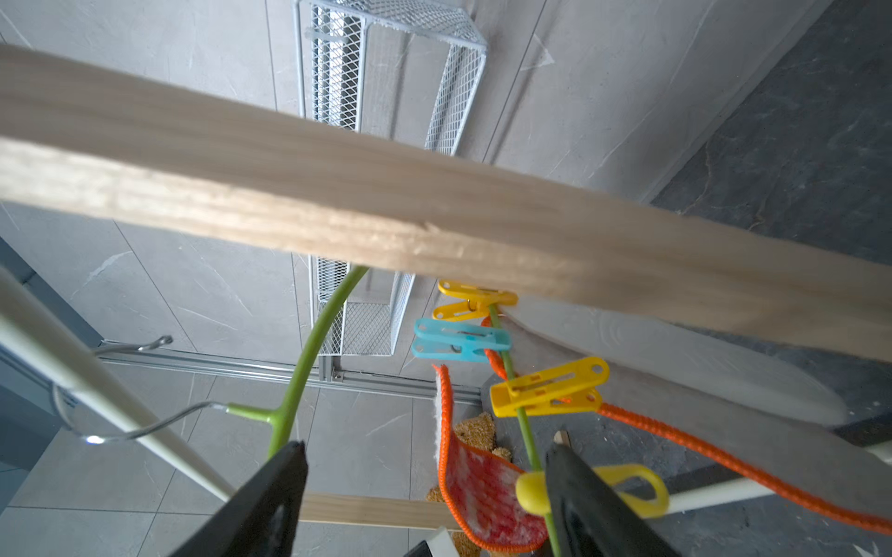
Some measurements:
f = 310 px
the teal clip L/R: right
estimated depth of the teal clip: 6.8 inches
